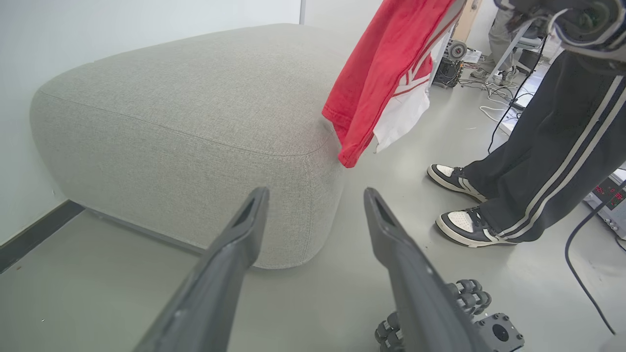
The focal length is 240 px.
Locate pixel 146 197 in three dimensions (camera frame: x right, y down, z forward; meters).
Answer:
(-0.271, 0.017, 0.371)

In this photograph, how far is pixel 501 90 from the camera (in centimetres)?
215.0

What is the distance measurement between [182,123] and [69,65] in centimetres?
36.2

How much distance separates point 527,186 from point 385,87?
1.872 feet

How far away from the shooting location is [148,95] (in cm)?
34.4

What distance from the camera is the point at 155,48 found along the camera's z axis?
0.51 m

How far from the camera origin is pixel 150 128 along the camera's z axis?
0.32 meters

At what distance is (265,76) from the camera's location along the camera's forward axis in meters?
0.43

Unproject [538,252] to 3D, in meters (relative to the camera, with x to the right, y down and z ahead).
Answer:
(0.670, 0.195, 0.676)

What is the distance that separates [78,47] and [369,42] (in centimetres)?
57.9

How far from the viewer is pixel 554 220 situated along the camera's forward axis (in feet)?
1.81

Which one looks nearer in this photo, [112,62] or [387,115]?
[387,115]

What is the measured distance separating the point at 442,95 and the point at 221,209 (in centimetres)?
192.7

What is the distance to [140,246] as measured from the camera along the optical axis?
0.51 meters

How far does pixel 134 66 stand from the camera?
15.68 inches

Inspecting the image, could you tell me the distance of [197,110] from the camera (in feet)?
1.10

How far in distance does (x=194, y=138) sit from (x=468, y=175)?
0.85 meters

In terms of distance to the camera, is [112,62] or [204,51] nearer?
[112,62]

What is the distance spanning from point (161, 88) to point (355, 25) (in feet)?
4.97

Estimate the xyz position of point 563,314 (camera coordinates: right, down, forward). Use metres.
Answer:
(0.603, 0.310, 0.530)

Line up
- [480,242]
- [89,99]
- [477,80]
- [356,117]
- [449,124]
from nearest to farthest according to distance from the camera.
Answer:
[356,117] < [89,99] < [480,242] < [449,124] < [477,80]

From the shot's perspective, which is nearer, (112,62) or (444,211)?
(112,62)

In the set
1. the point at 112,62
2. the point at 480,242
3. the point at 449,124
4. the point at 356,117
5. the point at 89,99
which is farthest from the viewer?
the point at 449,124
